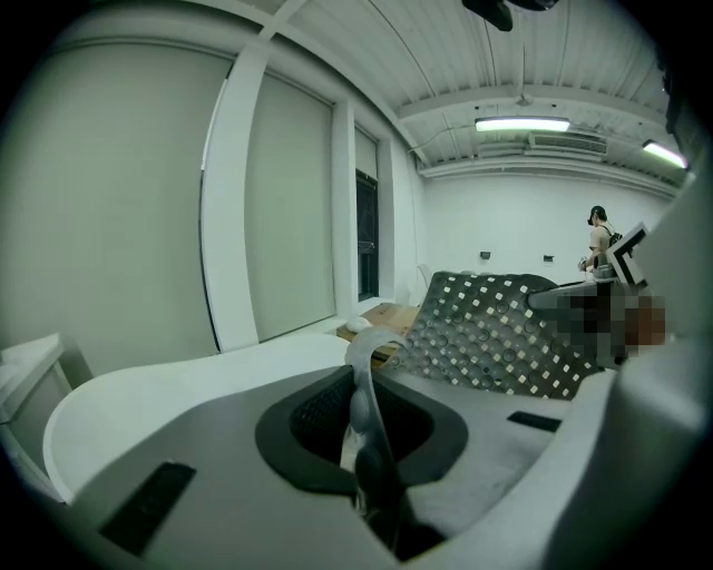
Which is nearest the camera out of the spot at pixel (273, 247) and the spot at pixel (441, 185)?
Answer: I'd say the spot at pixel (273, 247).
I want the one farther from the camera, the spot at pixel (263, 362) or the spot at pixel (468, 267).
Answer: Looks like the spot at pixel (468, 267).
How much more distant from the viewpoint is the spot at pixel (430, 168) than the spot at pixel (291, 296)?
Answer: About 1.33 m.
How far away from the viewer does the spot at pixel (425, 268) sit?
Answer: The depth is 2.10 m.
